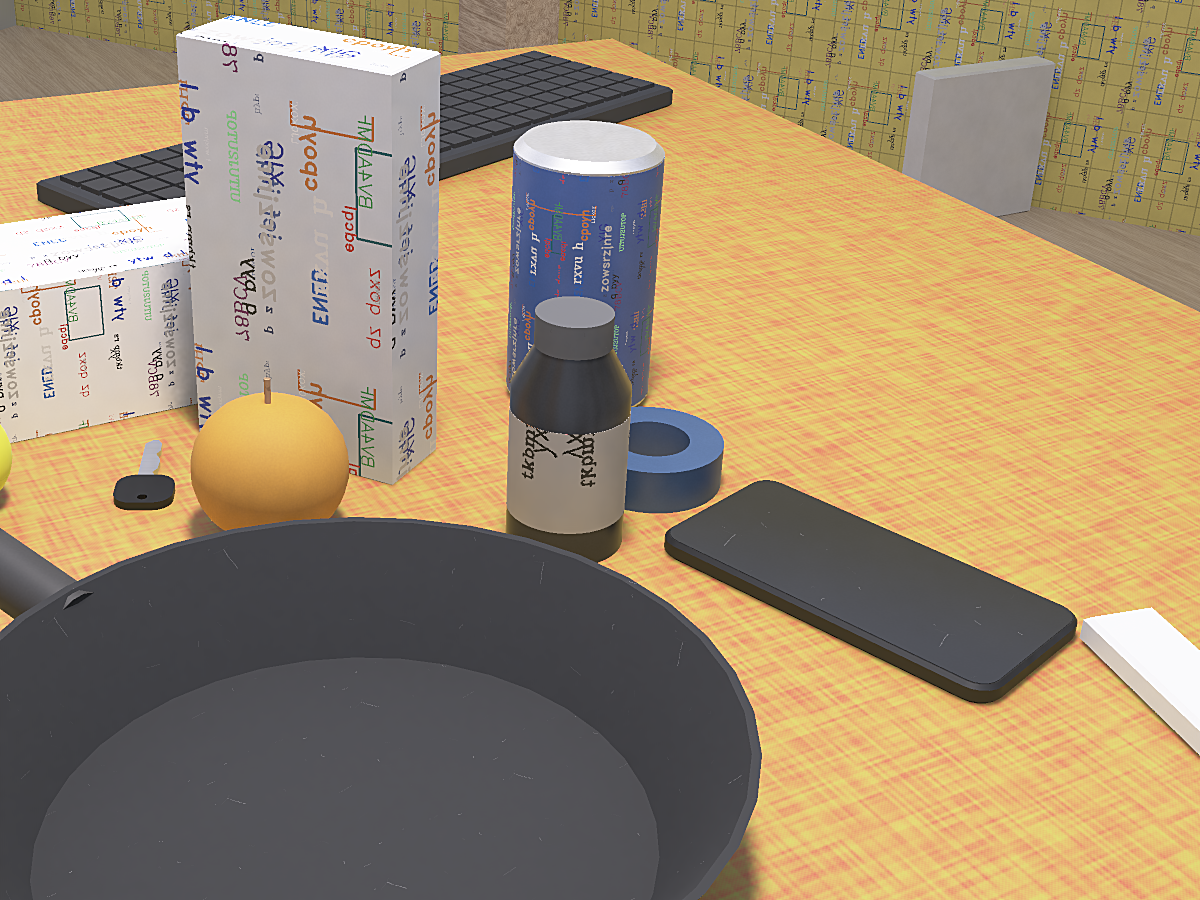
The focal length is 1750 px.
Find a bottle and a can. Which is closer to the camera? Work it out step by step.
Bottle: at (569, 432), depth ≈ 65.1 cm
Can: at (586, 232), depth ≈ 74.4 cm
Compare the depths: 65.1 < 74.4
Closer: bottle
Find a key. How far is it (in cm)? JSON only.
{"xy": [145, 484], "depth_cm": 71.1}
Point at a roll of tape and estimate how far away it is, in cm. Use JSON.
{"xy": [676, 462], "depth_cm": 71.9}
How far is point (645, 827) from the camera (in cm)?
53.7
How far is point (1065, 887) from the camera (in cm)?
52.9
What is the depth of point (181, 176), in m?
1.002
